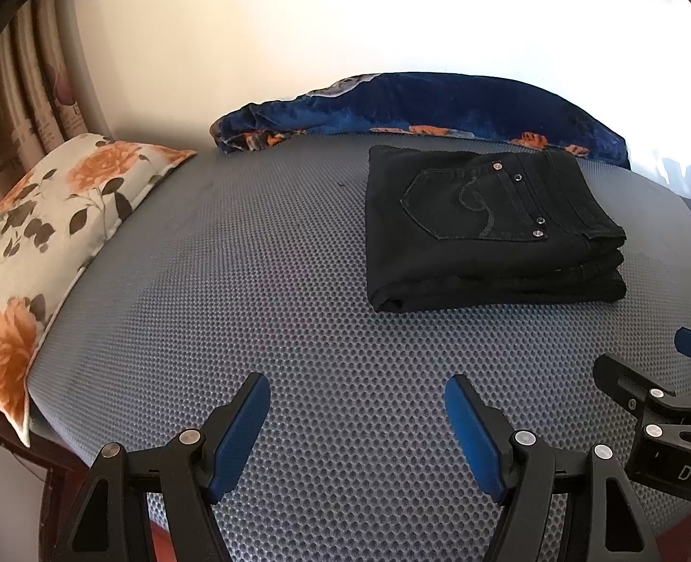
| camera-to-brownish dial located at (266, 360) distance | Can't see any brownish dial |
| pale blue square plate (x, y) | No pale blue square plate in view |
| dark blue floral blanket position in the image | (427, 108) |
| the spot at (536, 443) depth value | 2.4 in |
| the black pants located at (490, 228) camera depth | 9.7 in |
